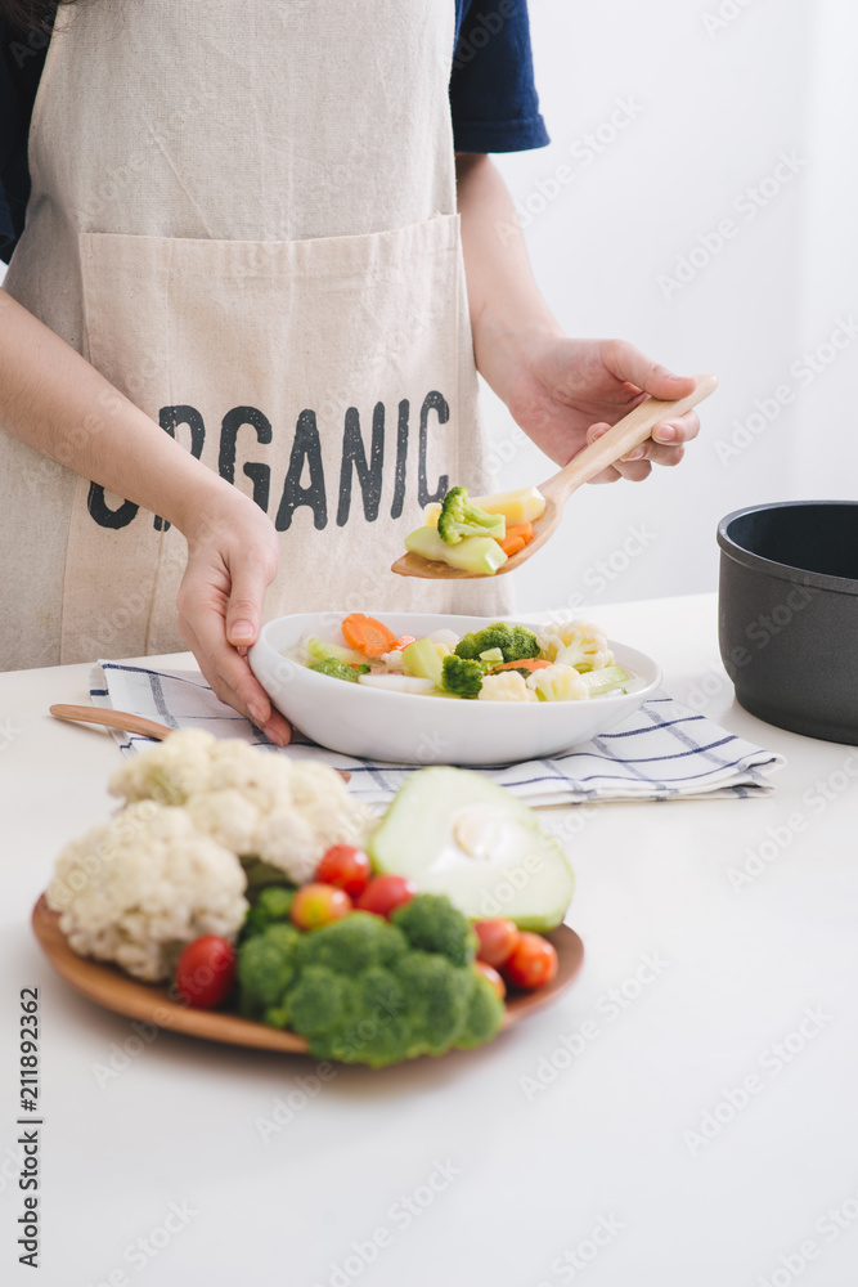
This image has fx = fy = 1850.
From the viewpoint of this photo, the white serving bowl at 430,717 is 1124 mm away.
The span of the white serving bowl at 430,717 along its longest direction is 230 mm.
Lengthwise, the cauliflower floret at 251,799 comes in at around 120 mm.
